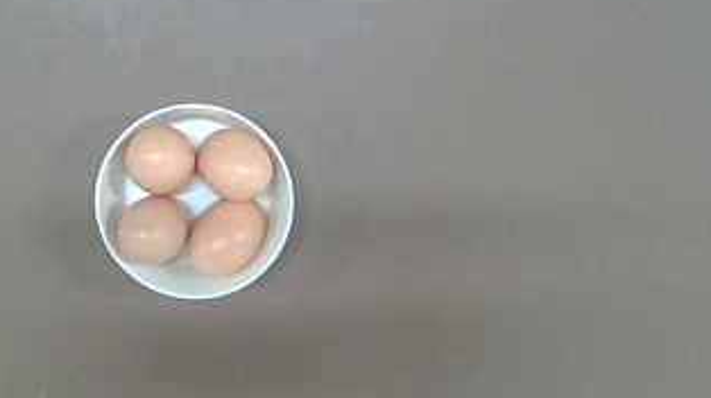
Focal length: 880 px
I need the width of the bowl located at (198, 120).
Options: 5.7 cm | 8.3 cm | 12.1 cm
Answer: 12.1 cm
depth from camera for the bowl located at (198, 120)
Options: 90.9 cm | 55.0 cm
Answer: 55.0 cm
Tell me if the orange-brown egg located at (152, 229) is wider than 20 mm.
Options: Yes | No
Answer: Yes
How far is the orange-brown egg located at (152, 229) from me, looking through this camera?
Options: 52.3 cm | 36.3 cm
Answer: 52.3 cm
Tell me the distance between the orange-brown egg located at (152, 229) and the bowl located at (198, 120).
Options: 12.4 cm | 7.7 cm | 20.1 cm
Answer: 7.7 cm
